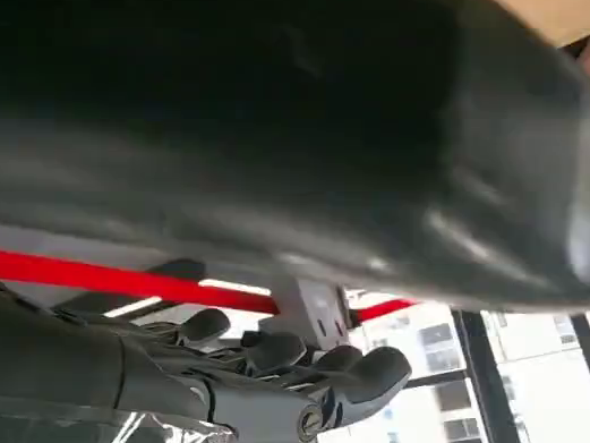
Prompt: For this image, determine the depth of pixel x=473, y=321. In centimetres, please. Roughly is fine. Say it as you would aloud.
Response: three hundred fifteen centimetres

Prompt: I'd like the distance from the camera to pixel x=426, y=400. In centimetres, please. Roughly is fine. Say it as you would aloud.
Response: three hundred twenty-two centimetres

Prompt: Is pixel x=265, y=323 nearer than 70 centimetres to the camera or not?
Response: no

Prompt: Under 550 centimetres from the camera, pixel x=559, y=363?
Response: yes

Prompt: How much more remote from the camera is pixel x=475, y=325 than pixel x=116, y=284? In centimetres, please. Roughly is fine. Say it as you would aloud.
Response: two hundred twenty-five centimetres

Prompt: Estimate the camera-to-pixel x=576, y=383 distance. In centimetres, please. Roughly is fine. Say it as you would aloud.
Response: two hundred eighty-nine centimetres

